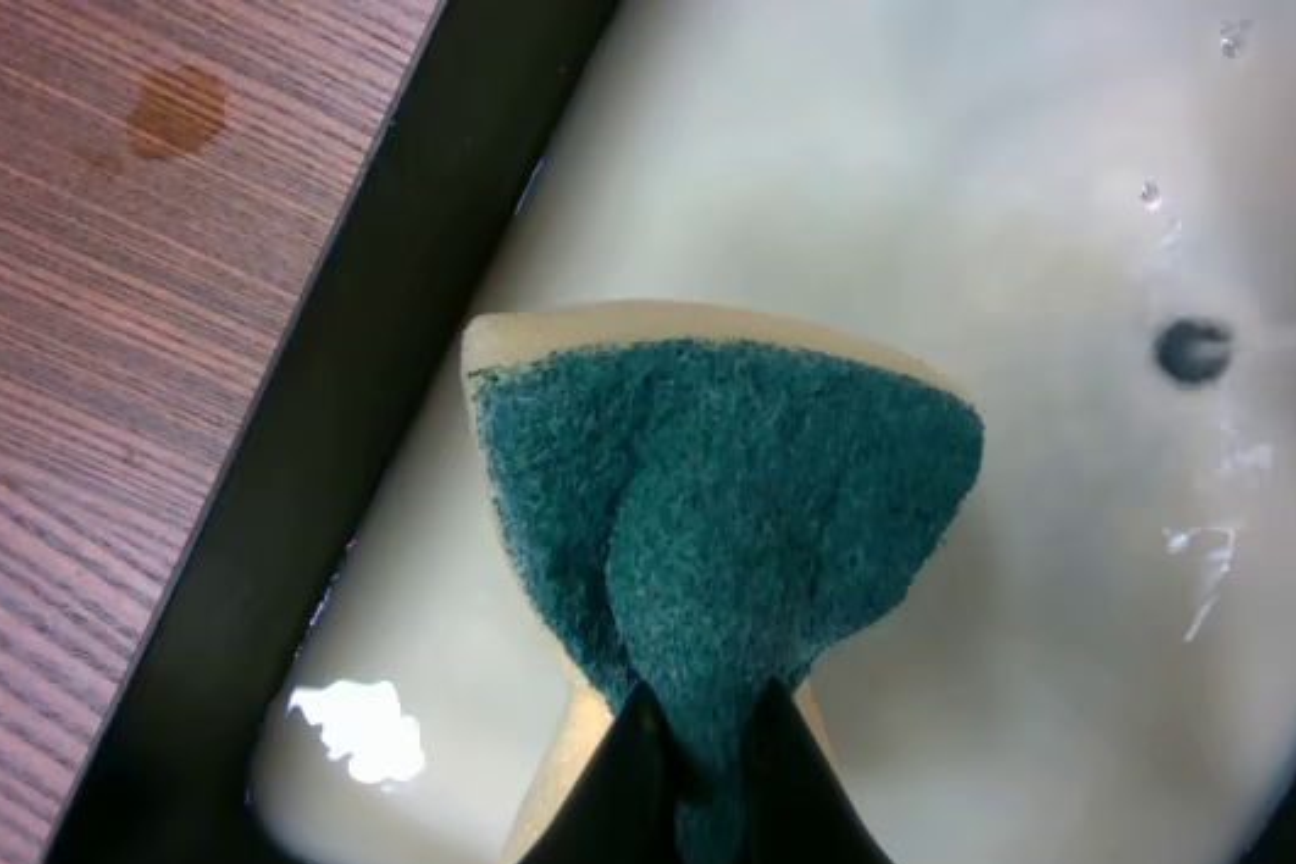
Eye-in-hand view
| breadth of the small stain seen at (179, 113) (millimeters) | 17 |
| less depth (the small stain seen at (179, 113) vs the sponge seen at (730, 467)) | sponge |
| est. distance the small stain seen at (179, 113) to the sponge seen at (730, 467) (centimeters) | 12.9 |
